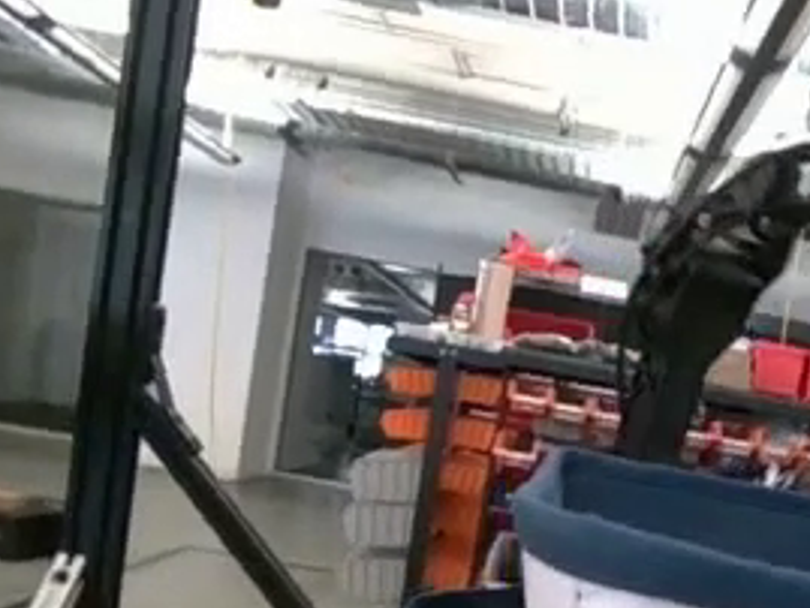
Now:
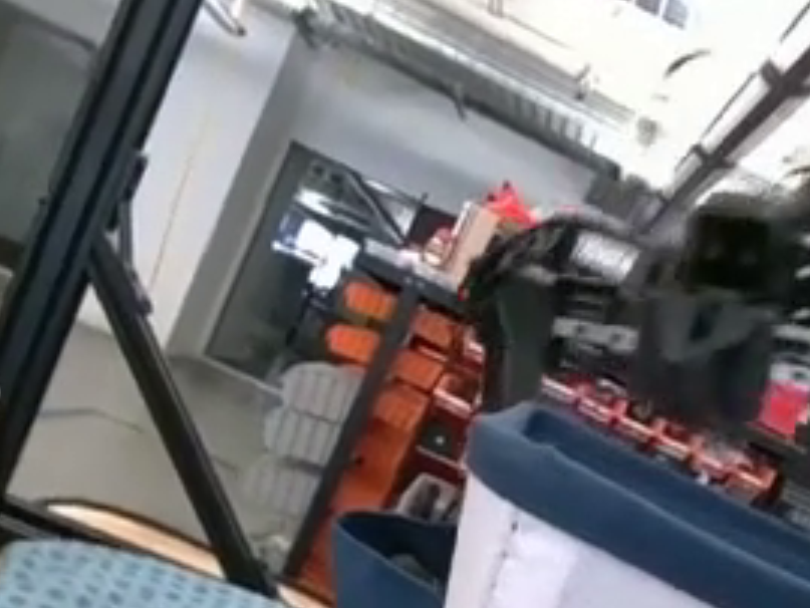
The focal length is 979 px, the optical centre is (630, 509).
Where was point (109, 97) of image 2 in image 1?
[119, 259]
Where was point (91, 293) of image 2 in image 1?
[145, 446]
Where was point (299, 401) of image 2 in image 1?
[369, 492]
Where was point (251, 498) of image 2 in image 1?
[348, 594]
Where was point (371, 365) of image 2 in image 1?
[429, 440]
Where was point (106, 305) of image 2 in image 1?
[161, 453]
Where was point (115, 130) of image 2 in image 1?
[131, 288]
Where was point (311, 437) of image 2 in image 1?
[389, 523]
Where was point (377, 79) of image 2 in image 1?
[372, 169]
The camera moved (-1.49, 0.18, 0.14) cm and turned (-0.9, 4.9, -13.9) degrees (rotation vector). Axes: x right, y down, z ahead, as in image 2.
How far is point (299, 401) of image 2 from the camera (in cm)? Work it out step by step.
Same point in image 1: (369, 492)
Lens distortion: small
With the camera's turn undone = (369, 492) rotated by (0.9, -4.9, 13.9) degrees = (292, 402)
Parallax in x = 292 - 299 = -7 px, too small to triangulate
Depth by eye ≈ 259.4 cm
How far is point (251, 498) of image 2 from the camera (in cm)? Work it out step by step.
Same point in image 1: (348, 594)
Lens distortion: small
With the camera's turn undone = (348, 594) rotated by (0.9, -4.9, 13.9) degrees = (245, 498)
Parallax in x = 245 - 251 = -6 px, too small to triangulate
Depth by eye ≈ 266.8 cm
